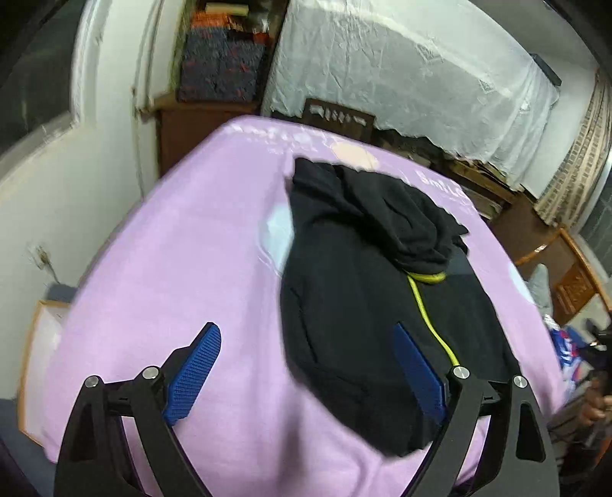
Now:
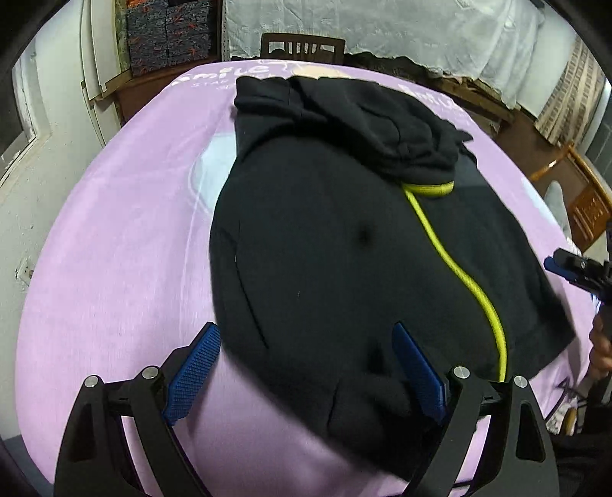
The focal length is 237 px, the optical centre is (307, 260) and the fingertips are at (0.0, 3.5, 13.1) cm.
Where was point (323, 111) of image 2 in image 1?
[359, 204]
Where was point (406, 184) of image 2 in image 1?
[410, 273]
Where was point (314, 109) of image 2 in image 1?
[353, 202]
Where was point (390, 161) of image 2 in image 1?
[402, 255]
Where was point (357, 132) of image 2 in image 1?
[382, 227]
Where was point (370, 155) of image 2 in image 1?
[389, 248]
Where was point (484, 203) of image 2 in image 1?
[468, 289]
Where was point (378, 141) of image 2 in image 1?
[396, 237]
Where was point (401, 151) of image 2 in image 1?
[411, 249]
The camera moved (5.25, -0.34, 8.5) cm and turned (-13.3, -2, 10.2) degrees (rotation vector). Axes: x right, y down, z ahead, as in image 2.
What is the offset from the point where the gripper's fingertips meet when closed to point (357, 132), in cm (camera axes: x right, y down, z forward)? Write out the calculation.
In image 1: (382, 227)
Lens distortion: noticeable, but triangulation still works here
Corrected for the turn = (382, 227) rotated by (13.3, 2, -10.2) degrees = (384, 152)
Shift in x = 384 - 357 = 27 px
Pixels from centre = 384 - 307 = 77 px
Depth = (focal length * move right - pixels from centre * move ahead) / shift = (237 * 5.25 - 77 * 8.5) / 27 = (1244.25 - 654.5) / 27 = 589.75 / 27 = 21.8 cm
Right of the camera ≈ 5.1 cm
Down from the camera ≈ -13.3 cm
From the fingertips = (right, down, depth) - fingertips = (5.1, -13.3, 21.8) - (0.0, 3.5, 13.1) = (5.1, -16.8, 8.7) cm
Between the fingers? no
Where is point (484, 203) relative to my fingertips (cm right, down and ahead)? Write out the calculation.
In image 1: (468, 289)
Lens distortion: too large to triangulate
Depth ≈ 22.6 cm
Right of the camera ≈ 21.8 cm
Down from the camera ≈ -7.0 cm
From the fingertips = (right, down, depth) - fingertips = (21.8, -7.0, 22.6) - (0.0, 3.5, 13.1) = (21.8, -10.5, 9.5) cm
Between the fingers? no
